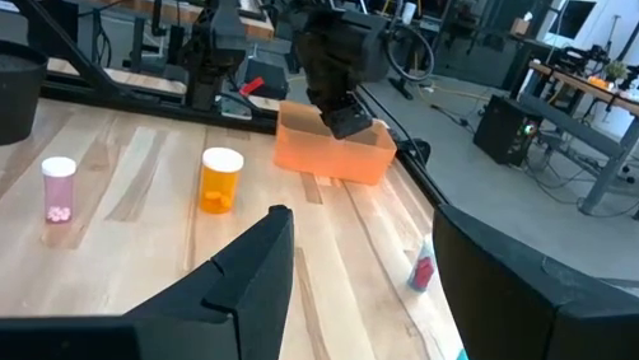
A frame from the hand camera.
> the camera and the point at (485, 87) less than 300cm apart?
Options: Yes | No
No
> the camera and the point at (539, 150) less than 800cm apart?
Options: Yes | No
Yes
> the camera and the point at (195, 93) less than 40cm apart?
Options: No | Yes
No
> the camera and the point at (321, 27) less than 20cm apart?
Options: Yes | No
No
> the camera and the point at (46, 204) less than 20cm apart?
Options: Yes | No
No
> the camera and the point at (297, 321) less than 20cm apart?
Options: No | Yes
No
